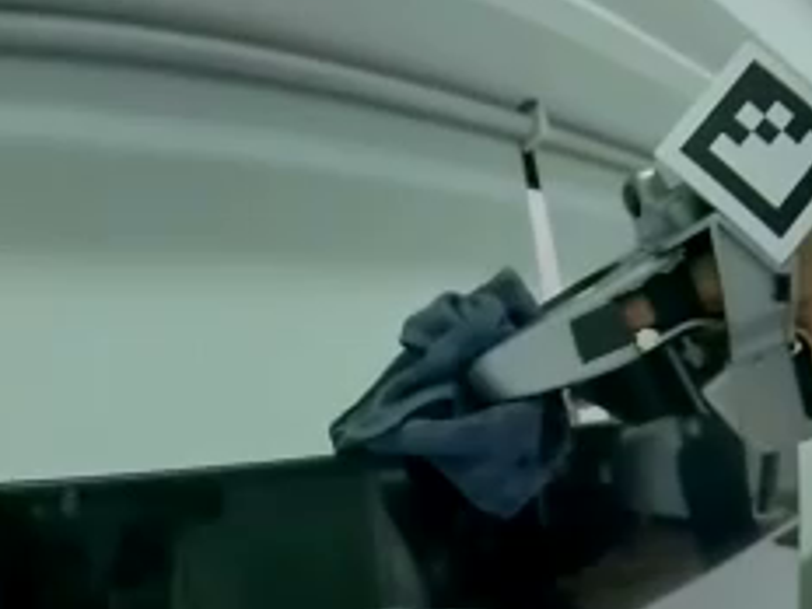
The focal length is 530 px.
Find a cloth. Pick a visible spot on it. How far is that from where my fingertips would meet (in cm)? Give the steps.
Where the fingertips would meet: pixel (436, 596), depth: about 11.0 cm
Cloth: pixel (495, 453), depth: about 23.5 cm
Ahead = object depth - fingertip depth = 23.5 - 11.0 = 12.5 cm
Right of the fingertips: about 3.5 cm
Down from the fingertips: about -0.8 cm
Distance = sqrt(ahead^2 + right^2 + down^2) = sqrt(12.5^2 + 3.5^2 + (-0.8)^2) = 13.0 cm
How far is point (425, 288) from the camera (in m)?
0.789
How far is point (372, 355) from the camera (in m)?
0.724
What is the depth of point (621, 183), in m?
1.092
